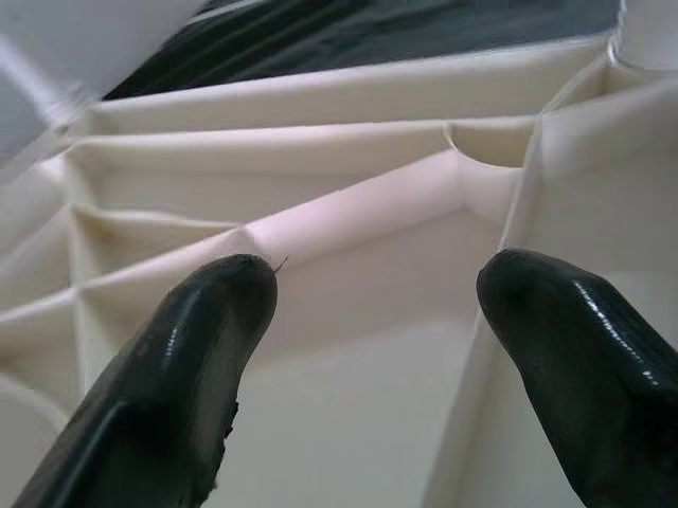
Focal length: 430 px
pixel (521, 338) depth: 8 cm
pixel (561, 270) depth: 8 cm
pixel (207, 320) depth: 7 cm
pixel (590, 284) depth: 7 cm
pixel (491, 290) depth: 10 cm
